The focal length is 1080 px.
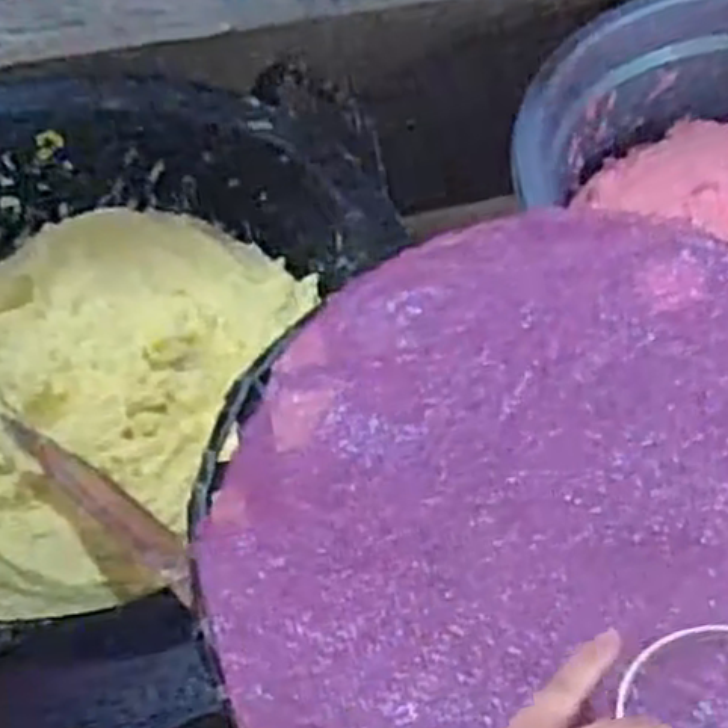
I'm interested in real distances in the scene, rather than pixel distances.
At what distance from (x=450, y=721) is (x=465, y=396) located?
17.0 centimetres

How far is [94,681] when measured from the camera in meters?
0.686

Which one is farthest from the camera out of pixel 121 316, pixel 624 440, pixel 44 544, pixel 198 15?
pixel 198 15

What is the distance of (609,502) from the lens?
19.25 inches

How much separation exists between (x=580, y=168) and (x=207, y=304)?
0.297 metres

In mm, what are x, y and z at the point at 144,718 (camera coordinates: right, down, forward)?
(-136, 223, 682)

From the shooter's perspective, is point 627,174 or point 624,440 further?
point 627,174

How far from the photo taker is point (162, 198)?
83.9 cm

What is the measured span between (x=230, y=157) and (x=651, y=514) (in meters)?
0.443

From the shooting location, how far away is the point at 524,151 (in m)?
0.726

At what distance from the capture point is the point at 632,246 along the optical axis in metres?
0.584

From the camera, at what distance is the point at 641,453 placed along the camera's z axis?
0.504m

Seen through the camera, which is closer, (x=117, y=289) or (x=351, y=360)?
(x=351, y=360)

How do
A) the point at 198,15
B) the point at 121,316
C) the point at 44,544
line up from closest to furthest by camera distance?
the point at 44,544 < the point at 121,316 < the point at 198,15

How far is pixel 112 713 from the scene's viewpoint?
2.238 ft

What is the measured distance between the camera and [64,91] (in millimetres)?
810

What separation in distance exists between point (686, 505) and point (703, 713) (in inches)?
4.04

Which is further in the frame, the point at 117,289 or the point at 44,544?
the point at 117,289

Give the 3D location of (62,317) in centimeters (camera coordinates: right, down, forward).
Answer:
(-19.2, -2.6, 75.1)

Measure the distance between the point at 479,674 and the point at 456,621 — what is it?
0.027 metres

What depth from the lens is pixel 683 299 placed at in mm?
557

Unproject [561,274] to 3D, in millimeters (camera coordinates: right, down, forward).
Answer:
(106, -47, 580)

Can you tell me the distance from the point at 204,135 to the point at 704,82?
1.256 ft
